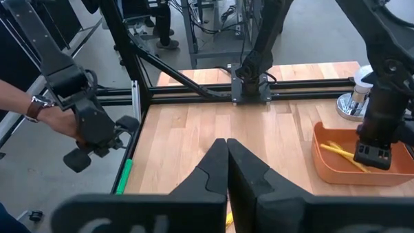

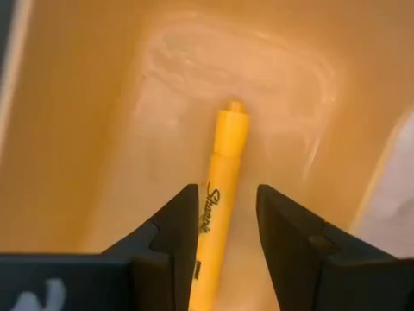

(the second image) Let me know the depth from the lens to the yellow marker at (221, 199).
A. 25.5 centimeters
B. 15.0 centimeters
B. 15.0 centimeters
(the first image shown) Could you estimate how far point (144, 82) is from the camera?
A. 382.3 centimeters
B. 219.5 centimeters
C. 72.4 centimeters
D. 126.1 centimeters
C. 72.4 centimeters
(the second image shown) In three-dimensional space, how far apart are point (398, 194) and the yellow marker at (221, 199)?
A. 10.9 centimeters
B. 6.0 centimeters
A. 10.9 centimeters
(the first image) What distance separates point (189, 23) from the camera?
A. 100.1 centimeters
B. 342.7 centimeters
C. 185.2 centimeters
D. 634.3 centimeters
C. 185.2 centimeters
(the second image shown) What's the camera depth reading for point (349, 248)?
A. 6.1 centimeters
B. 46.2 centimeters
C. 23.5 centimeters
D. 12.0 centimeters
A. 6.1 centimeters
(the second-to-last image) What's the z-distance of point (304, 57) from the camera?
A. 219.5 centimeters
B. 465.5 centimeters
A. 219.5 centimeters
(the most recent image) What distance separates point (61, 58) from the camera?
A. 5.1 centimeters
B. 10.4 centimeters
B. 10.4 centimeters
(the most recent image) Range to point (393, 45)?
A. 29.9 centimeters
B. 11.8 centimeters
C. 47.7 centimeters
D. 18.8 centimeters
B. 11.8 centimeters
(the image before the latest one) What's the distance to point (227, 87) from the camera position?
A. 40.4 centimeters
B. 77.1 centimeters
B. 77.1 centimeters
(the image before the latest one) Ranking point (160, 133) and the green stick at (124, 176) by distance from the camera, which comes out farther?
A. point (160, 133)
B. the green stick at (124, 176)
A. point (160, 133)
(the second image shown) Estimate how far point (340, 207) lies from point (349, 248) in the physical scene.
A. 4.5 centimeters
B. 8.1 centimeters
B. 8.1 centimeters
